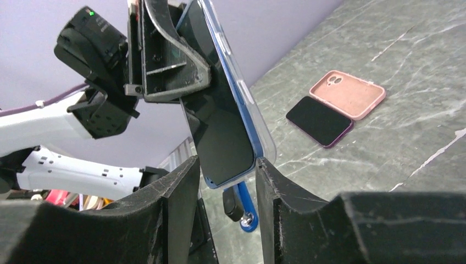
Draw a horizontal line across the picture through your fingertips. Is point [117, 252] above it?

No

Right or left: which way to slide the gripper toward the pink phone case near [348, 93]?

Right

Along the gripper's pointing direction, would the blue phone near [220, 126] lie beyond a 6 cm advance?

No

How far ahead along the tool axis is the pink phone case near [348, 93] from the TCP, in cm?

28.0 cm

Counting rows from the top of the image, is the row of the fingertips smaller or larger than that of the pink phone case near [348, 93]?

Larger

